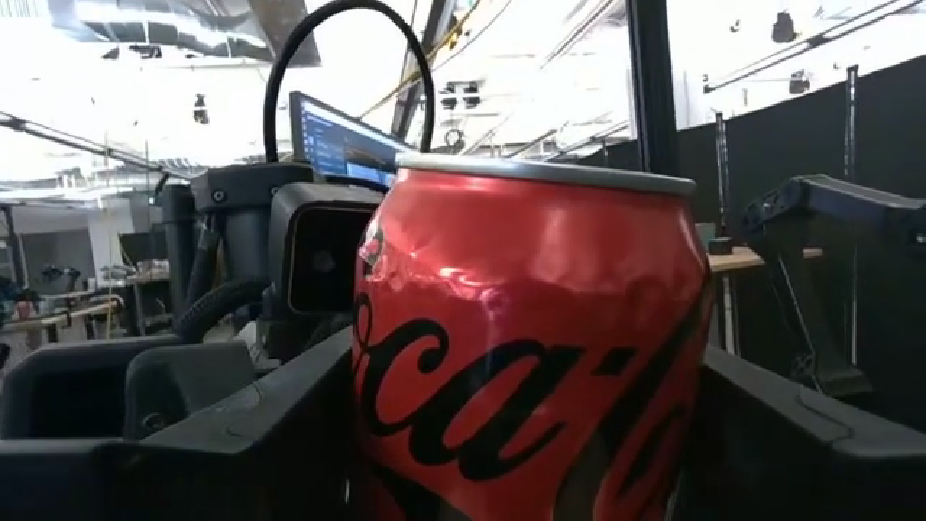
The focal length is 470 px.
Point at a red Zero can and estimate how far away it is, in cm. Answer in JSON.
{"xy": [531, 320], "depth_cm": 6.6}
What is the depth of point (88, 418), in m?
0.13
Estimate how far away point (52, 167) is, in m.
4.13
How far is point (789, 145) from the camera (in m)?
2.38
